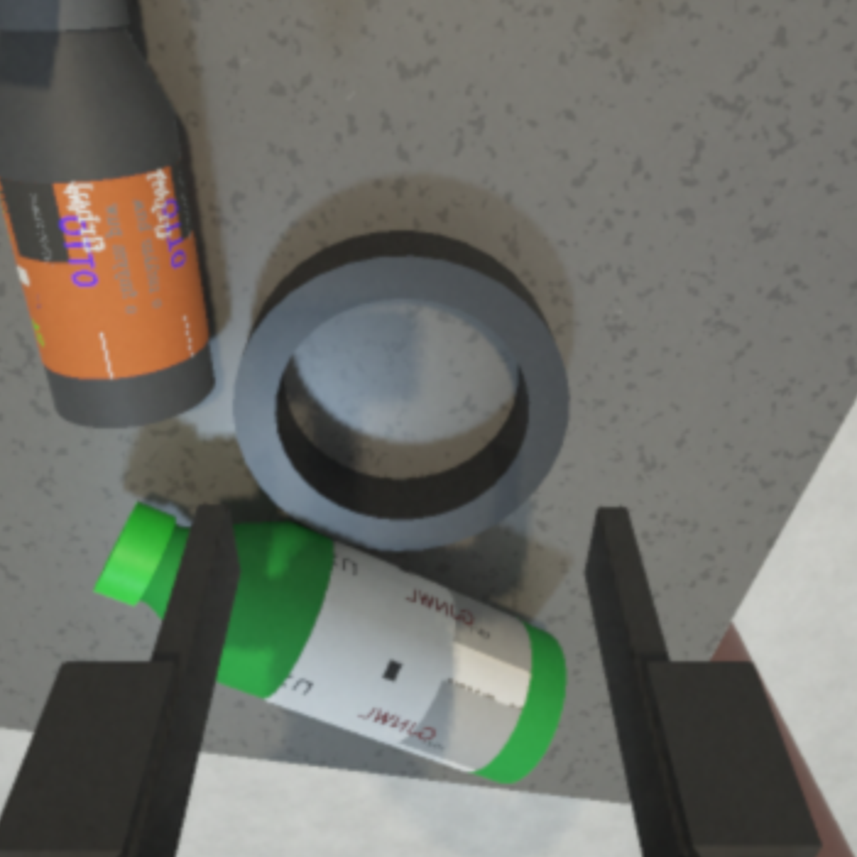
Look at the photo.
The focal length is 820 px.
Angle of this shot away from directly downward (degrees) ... 31°
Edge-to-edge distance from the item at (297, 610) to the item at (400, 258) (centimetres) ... 0.4 cm
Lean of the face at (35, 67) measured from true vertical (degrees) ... 66°
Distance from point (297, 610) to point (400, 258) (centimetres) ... 11.0 cm
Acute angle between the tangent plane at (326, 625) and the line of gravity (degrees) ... 47°
